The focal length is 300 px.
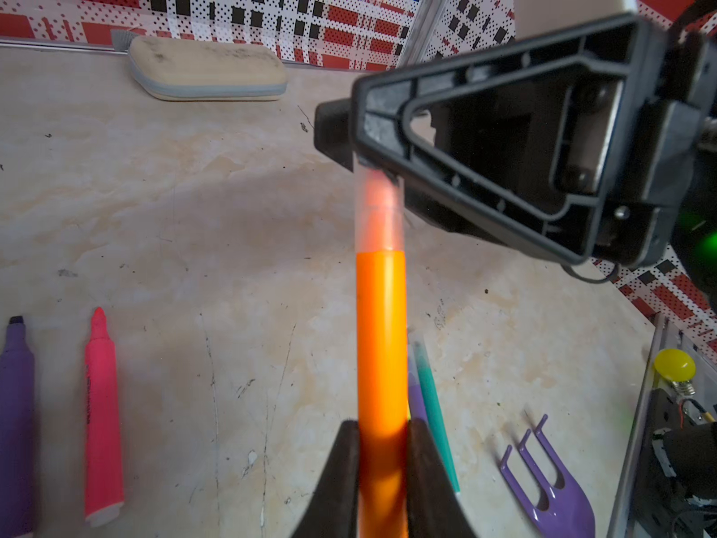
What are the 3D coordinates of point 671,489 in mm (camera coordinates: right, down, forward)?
(337, 222, 300)

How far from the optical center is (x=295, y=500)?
0.206 metres

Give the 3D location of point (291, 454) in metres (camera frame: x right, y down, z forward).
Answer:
(-0.046, 0.123, 0.220)

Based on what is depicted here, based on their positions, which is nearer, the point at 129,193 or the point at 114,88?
the point at 129,193

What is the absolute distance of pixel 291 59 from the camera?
0.583 meters

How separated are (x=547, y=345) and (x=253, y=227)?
377 millimetres

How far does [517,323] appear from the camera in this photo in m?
0.375

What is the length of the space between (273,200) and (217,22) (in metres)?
0.351

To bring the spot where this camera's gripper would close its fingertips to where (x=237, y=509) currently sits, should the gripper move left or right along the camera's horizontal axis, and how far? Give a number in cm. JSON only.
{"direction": "left", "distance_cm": 8.2}

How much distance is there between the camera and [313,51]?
0.603 metres

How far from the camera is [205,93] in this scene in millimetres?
381

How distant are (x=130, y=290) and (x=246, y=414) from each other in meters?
0.127

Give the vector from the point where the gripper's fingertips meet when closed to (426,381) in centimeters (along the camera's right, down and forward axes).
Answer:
(5.6, 4.6, 17.7)

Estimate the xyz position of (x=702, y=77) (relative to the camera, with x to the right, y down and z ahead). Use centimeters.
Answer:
(9.9, -5.1, 7.8)

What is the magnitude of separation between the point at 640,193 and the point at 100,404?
11.01 inches

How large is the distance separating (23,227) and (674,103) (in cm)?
37.8

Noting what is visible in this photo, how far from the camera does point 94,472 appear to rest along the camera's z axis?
177 mm

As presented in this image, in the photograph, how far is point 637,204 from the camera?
0.086 metres

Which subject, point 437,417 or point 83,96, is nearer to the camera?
point 437,417

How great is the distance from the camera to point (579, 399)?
0.340 meters

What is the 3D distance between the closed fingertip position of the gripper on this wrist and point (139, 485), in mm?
178

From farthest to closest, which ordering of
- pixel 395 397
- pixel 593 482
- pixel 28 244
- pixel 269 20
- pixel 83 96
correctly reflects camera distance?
pixel 269 20 → pixel 83 96 → pixel 593 482 → pixel 28 244 → pixel 395 397

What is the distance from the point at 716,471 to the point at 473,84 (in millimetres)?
443

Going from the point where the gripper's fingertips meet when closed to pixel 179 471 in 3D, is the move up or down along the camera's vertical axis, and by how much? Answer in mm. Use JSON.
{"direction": "down", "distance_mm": 68}

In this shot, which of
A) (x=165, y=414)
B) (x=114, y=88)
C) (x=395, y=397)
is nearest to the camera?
(x=395, y=397)

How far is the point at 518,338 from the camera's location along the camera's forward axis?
360 millimetres

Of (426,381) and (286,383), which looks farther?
(426,381)
